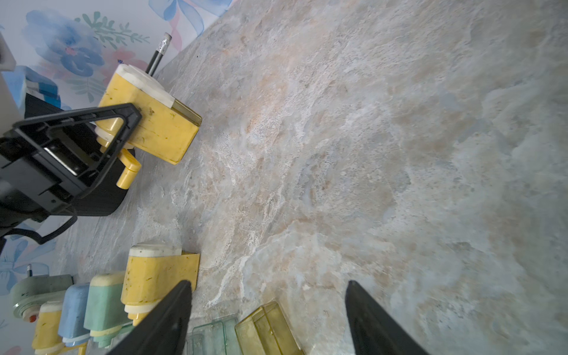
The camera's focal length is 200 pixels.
**Question:** Which has the lower depth value, the surface at [49, 203] or the surface at [226, 230]?
(A) the surface at [49, 203]
(B) the surface at [226, 230]
**Answer:** (A)

**Question:** distance from camera to the surface at [335, 329]?
(A) 28.6 centimetres
(B) 19.3 centimetres
**Answer:** (B)

**Question:** What depth would a depth sensor at the camera report for the surface at [145, 186]?
(A) 87.5 centimetres
(B) 182.4 centimetres
(C) 42.0 centimetres
**Answer:** (C)

**Question:** Range to the surface at [466, 16]?
(A) 39.1 centimetres
(B) 20.0 centimetres
**Answer:** (B)

